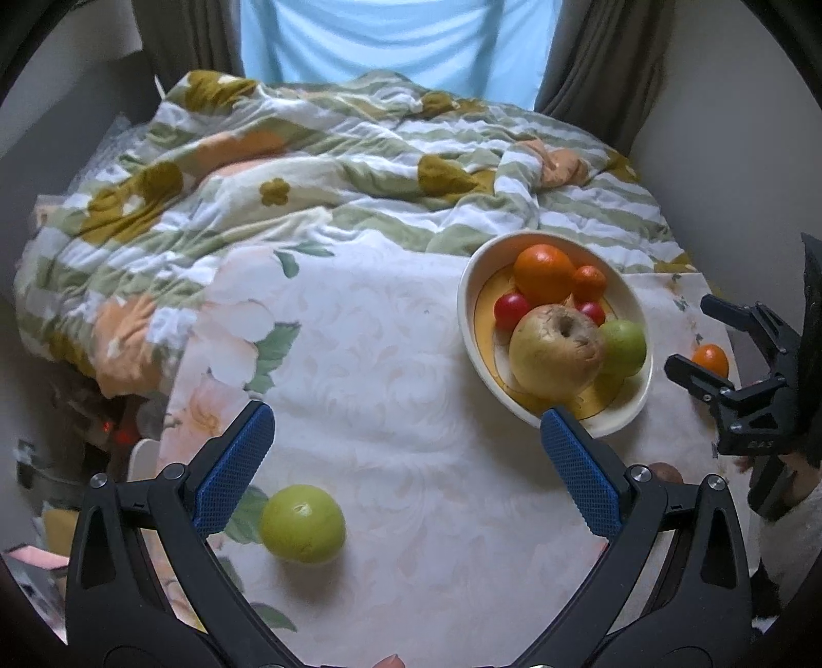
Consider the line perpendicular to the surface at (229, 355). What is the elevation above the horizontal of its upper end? 90°
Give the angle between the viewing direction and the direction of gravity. 28°
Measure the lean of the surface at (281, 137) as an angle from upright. 20°
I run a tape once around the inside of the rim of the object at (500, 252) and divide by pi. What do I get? 188 mm
